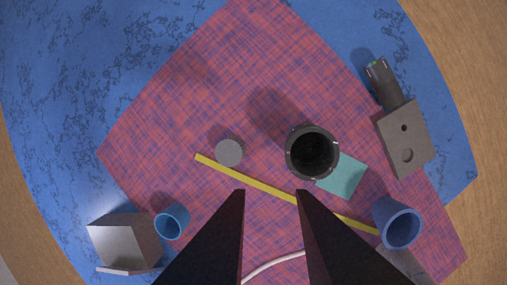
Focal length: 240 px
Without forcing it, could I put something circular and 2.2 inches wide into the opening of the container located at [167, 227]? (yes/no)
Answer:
no
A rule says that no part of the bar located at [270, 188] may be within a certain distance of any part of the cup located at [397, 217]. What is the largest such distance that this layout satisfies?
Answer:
0.5 inches
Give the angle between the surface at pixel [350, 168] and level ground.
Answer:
0 degrees
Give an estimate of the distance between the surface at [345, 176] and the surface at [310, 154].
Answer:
2.3 inches
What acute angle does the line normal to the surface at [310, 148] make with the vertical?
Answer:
0 degrees
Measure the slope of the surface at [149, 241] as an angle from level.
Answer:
90 degrees
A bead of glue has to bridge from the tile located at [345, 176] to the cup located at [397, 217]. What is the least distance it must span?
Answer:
1.5 inches
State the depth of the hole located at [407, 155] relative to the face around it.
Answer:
0.2 inches
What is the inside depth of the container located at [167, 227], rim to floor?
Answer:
1.4 inches
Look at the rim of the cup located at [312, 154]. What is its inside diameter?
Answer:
1.7 inches
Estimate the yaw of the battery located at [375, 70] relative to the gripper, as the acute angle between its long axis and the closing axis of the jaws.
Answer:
59 degrees
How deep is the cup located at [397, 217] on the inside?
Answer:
2.7 inches
